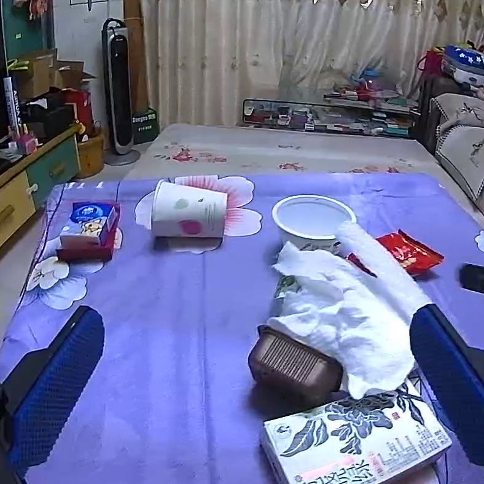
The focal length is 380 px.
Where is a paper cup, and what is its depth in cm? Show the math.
Location: (185, 211)
Edges: (152, 207), (226, 216)
Size in pixels = √((226 - 152)² + (216 - 207)²) = 75 px
Actual size ≈ 8.9 cm
Distance from the camera = focal length · actual size / size in pixels = 380 · 8.9 / 75 = 45.1 cm
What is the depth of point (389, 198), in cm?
57.1
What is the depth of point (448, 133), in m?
2.02
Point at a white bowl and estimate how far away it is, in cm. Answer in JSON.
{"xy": [308, 220], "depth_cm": 46.5}
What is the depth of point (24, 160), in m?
1.61
